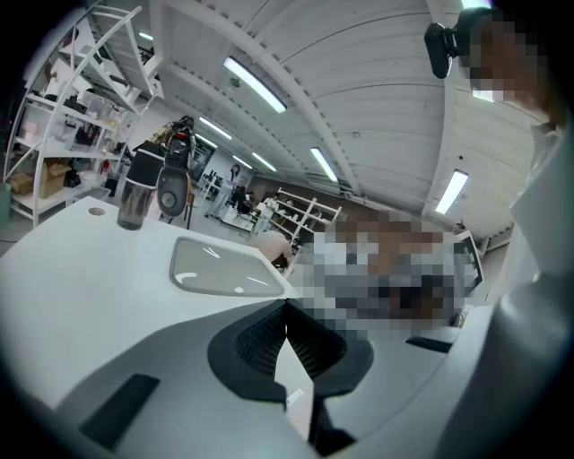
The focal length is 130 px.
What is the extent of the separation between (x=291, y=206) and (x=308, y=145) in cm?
212.3

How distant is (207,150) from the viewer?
181.73 inches

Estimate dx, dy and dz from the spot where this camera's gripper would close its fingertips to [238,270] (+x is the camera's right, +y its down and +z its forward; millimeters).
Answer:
(-176, 87, 339)

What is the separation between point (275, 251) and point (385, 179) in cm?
298.5

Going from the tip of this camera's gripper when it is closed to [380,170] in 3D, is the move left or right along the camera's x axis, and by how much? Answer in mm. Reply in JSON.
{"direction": "right", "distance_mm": 2057}

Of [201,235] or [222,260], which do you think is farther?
[201,235]

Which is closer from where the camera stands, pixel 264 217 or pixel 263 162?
pixel 264 217

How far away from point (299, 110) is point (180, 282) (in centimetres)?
314.1

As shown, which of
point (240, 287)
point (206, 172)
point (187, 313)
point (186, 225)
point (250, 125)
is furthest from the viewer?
point (206, 172)

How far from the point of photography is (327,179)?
13.948 feet

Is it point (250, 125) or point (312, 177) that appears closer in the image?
point (250, 125)

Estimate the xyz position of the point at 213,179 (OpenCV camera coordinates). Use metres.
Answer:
(-2.874, -2.012, 4.832)

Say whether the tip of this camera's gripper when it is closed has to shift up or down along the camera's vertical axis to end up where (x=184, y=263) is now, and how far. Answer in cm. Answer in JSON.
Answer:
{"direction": "down", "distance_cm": 3.6}

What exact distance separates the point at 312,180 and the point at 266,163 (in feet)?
6.364

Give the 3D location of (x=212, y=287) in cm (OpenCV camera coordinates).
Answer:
(-18.8, 14.5, 30.4)

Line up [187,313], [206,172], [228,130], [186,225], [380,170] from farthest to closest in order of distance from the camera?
[206,172] → [228,130] → [380,170] → [186,225] → [187,313]

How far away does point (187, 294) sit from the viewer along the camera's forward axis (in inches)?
9.43

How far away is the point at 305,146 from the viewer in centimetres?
329.4

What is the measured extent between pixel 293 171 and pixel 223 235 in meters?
3.635

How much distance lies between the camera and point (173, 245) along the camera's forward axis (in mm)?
352

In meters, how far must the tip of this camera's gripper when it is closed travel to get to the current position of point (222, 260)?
0.420

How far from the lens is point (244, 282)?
0.401 metres

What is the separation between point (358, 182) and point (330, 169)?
1063 mm

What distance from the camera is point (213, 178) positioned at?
4.834 metres

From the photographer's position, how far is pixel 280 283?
51.9 cm

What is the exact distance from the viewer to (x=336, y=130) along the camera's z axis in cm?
216.5

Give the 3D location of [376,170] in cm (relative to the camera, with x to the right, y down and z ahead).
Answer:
(201.1, -133.7, 257.4)
